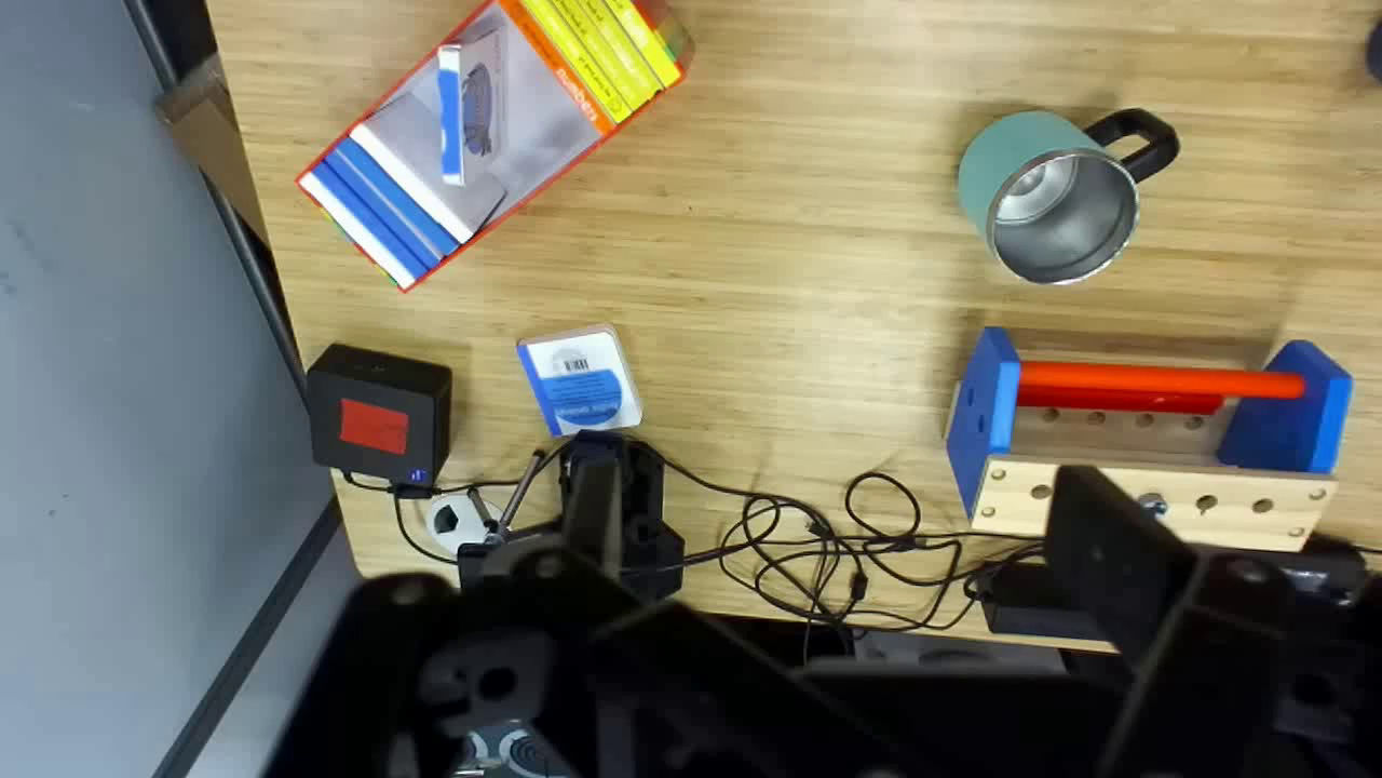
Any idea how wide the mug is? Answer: Probably around 11.4 centimetres.
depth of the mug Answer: About 60.0 centimetres from the camera.
